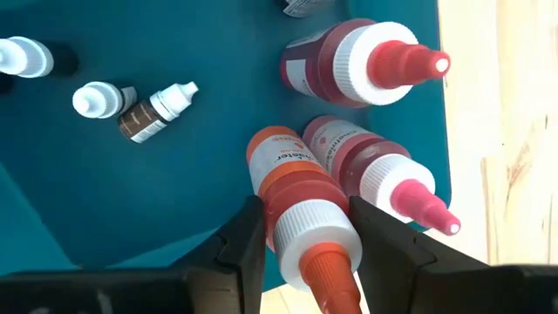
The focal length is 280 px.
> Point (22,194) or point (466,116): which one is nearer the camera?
point (22,194)
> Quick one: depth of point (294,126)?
19.9 cm
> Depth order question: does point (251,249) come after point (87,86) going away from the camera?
nope
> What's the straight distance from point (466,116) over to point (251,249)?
22.7 cm
